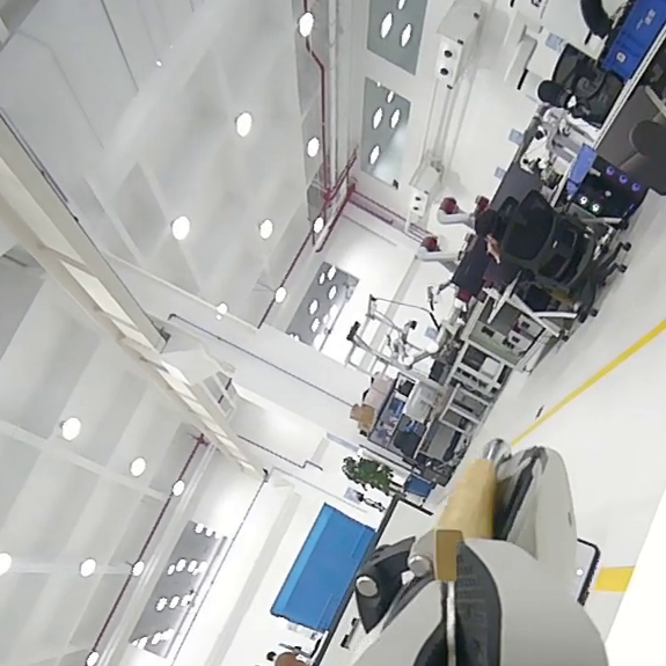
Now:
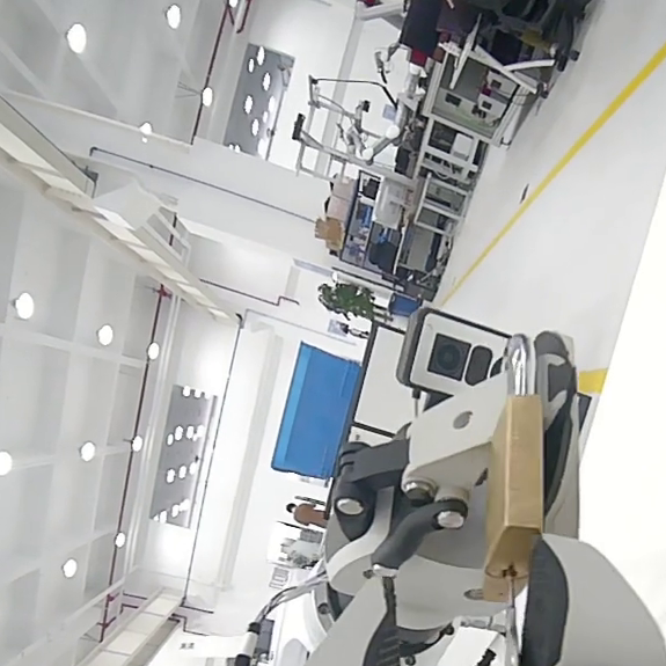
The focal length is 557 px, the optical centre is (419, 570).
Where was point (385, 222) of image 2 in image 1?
[413, 416]
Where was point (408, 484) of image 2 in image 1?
moved
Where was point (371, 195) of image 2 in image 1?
[405, 392]
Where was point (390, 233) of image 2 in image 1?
[416, 425]
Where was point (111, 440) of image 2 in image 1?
[114, 561]
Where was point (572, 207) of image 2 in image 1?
[580, 431]
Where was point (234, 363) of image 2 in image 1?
[250, 511]
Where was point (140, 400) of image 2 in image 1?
[153, 529]
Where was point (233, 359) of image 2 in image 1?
[250, 507]
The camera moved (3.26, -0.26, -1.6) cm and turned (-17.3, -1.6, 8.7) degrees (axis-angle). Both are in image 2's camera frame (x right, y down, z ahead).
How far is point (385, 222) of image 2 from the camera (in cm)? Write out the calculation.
In image 1: (413, 416)
Lens distortion: small
Without the rotation = (413, 416) rotated by (17.3, 1.6, -8.7) degrees = (388, 215)
Disparity in y = 215 - 222 = -7 px, too small to triangulate
Depth ~ 472.5 cm
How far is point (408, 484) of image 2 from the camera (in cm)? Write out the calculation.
In image 1: it moved, so can't triangulate
Depth ~ 15.8 cm
